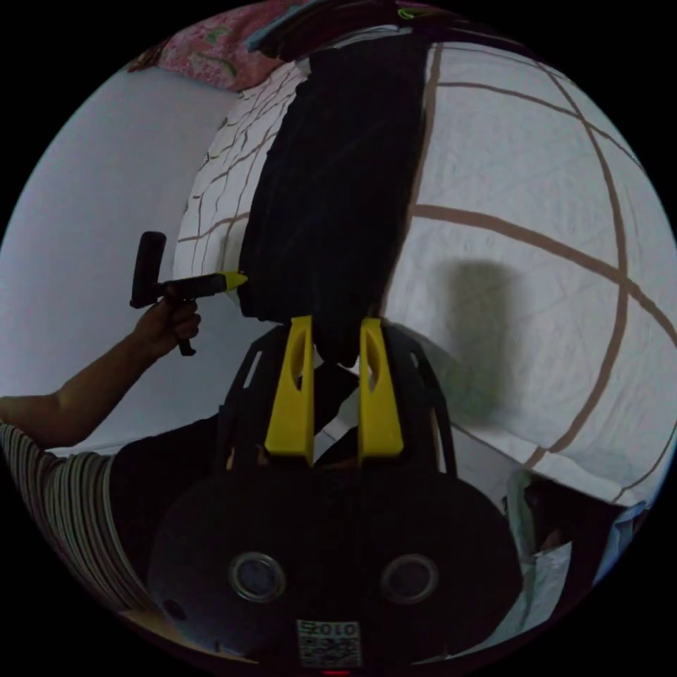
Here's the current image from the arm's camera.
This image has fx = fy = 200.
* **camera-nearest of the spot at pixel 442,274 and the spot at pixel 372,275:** spot at pixel 442,274
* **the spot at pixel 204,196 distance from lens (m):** 0.53
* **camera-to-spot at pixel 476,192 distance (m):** 0.11
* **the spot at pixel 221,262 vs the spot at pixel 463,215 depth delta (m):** 0.28
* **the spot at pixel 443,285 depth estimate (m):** 0.14
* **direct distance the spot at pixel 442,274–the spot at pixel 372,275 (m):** 0.06
